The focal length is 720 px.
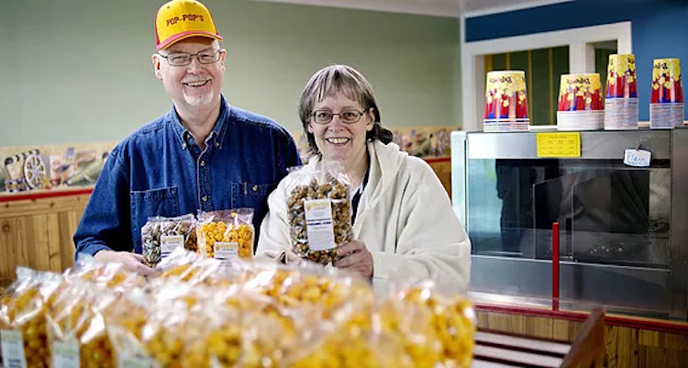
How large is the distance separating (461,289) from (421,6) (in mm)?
5290

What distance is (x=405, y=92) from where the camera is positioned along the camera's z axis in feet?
20.4

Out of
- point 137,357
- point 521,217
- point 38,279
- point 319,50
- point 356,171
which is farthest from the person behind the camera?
point 319,50

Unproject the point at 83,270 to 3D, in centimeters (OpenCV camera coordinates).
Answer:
(-51, 17, 142)

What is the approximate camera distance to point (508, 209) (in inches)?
118

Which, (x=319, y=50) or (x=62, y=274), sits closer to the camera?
(x=62, y=274)

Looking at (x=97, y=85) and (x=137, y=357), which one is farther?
(x=97, y=85)

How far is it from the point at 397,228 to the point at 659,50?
3.90 metres

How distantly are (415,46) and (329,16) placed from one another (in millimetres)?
960

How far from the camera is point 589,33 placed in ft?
18.4

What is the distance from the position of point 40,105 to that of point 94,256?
240cm

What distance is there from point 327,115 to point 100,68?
2.76 m

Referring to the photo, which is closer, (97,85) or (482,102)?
(97,85)

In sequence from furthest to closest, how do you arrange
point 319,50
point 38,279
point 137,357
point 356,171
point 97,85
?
point 319,50 > point 97,85 > point 356,171 > point 38,279 > point 137,357

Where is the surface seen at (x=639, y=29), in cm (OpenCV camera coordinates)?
(217, -113, 530)

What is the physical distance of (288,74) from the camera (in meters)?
5.44

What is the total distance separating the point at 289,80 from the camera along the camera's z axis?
5445mm

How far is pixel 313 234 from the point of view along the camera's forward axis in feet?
5.84

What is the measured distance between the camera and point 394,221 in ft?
6.82

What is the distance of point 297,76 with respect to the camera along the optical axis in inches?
216

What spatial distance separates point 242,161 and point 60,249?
2454mm

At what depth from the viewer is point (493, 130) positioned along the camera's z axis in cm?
298

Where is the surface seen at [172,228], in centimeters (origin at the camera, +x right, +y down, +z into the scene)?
(-47, 12, 196)
